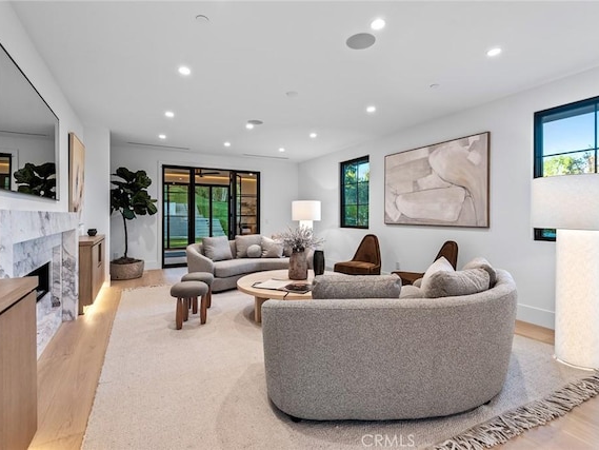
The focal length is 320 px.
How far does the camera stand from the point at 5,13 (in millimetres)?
2182

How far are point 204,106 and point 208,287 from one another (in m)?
2.36

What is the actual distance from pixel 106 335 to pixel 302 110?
350cm

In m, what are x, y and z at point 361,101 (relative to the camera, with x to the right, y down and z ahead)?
(0.78, -1.55, 4.01)

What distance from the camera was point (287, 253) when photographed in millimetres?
5808

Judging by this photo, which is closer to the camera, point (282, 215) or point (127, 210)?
point (127, 210)

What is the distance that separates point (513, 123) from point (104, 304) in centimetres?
553

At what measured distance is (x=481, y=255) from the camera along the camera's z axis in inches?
161

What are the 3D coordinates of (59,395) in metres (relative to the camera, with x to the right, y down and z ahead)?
(-1.57, 1.12, 2.08)

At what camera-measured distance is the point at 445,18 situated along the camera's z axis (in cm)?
232

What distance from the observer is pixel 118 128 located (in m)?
5.25

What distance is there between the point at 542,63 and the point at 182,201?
6640mm

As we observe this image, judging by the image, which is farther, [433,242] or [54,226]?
[433,242]

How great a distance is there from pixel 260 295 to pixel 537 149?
3395mm

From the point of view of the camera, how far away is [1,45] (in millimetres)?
2069

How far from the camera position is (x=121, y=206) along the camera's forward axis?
585cm

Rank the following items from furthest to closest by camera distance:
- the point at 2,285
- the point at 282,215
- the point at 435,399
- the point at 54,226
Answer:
the point at 282,215 → the point at 54,226 → the point at 435,399 → the point at 2,285

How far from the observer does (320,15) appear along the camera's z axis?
230 cm

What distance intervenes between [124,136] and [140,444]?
552cm

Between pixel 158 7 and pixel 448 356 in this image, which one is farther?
pixel 158 7

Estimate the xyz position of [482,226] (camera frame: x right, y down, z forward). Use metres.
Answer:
(2.30, 0.01, 4.01)

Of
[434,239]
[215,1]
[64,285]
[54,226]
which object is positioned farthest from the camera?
[434,239]

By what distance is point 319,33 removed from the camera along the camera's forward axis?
2.52m
